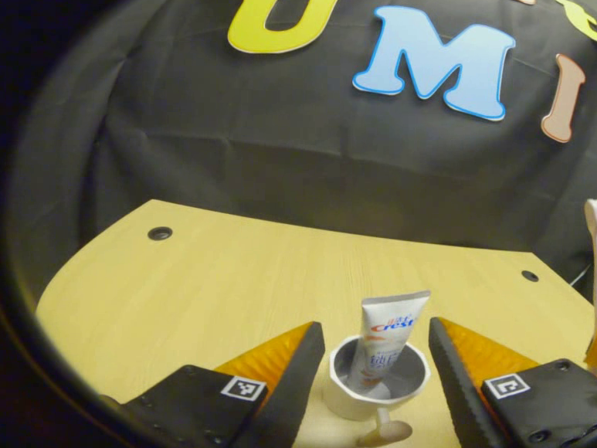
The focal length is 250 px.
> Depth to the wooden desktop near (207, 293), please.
Maybe 34.7 centimetres.
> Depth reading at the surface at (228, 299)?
It's about 34.2 centimetres away.
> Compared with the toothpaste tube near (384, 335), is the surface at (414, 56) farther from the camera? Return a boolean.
True
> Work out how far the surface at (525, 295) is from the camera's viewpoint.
Depth: 35.3 centimetres.
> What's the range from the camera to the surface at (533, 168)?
Close to 41.1 centimetres.
